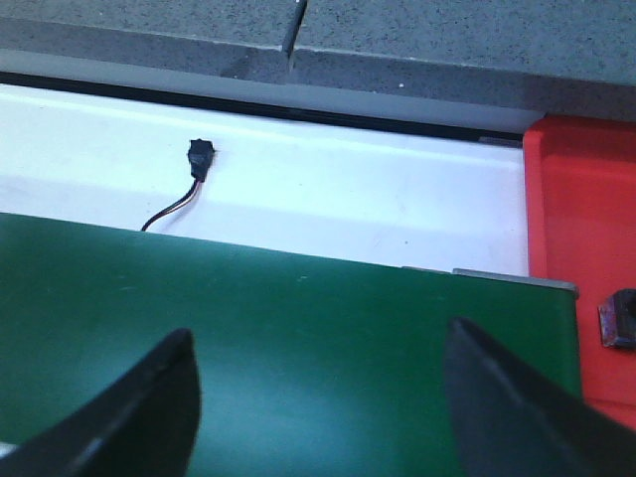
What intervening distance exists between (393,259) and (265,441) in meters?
0.181

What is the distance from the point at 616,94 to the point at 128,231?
375 mm

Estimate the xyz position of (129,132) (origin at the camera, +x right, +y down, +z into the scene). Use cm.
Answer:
(-18.2, -9.3, 48.3)

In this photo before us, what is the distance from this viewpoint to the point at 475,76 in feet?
1.266

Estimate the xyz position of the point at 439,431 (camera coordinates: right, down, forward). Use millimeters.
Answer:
(70, 114, 275)

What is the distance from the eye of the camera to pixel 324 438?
276 millimetres

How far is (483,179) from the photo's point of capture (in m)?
0.439

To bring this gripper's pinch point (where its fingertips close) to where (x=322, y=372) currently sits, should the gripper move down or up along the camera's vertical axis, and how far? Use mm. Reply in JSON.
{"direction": "down", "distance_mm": 55}

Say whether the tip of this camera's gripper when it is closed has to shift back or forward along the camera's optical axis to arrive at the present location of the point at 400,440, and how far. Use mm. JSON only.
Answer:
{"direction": "forward", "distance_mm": 157}

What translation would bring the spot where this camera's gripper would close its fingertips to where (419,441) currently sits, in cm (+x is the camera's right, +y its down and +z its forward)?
(5.5, 8.7, 15.7)

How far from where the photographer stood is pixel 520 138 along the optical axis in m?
0.458

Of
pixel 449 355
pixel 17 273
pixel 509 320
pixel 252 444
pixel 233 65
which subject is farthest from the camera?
pixel 233 65

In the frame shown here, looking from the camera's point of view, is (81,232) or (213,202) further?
(213,202)

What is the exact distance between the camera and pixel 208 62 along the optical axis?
1.402ft

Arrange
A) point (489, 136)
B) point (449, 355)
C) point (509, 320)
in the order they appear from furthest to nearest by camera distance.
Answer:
1. point (489, 136)
2. point (509, 320)
3. point (449, 355)

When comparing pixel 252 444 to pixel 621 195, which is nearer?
pixel 252 444

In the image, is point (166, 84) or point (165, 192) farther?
point (166, 84)

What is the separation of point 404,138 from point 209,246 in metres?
0.228

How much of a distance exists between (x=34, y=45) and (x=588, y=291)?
1.721 feet

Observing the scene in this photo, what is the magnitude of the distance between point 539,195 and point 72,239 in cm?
35.4

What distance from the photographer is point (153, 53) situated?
0.431 m

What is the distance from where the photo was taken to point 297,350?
30.1 centimetres

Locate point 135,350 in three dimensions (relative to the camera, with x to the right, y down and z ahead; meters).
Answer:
(-0.111, 0.076, 0.306)

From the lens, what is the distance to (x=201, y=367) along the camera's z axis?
0.980 ft

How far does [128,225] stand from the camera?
0.428 metres

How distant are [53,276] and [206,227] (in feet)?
0.420

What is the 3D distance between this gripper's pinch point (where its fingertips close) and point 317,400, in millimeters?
183
